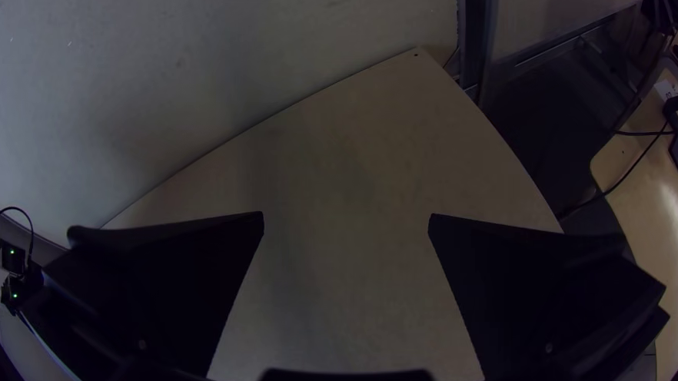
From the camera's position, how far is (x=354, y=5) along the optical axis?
33.5 centimetres

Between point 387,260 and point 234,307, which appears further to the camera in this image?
point 234,307

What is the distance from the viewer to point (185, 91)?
36.9 cm

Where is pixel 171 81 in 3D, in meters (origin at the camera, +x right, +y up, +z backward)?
(-0.278, 0.168, -0.343)

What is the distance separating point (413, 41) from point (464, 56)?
156mm

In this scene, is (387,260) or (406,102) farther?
(406,102)

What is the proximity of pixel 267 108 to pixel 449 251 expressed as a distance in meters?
0.446

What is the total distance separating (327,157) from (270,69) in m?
0.178

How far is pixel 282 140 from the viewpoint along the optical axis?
43.4 centimetres

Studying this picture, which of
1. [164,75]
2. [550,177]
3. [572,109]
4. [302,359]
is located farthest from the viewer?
[572,109]

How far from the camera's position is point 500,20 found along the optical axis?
0.405 meters

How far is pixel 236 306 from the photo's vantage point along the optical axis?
1.157 feet

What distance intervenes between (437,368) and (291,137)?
0.406 m

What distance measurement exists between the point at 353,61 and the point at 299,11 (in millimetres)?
144

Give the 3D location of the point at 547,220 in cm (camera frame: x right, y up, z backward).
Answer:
(26.6, -4.9, -26.1)

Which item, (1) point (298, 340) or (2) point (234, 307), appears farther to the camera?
(2) point (234, 307)

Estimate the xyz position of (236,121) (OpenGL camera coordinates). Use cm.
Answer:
(-19.7, 12.7, -46.6)

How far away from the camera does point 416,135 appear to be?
36.3cm

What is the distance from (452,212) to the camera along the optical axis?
1.024ft

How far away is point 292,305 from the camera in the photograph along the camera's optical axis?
1.085 feet

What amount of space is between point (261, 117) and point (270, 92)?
62mm

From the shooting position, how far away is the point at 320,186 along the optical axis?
1.254ft

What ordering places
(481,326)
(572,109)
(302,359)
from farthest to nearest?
(572,109) > (302,359) > (481,326)
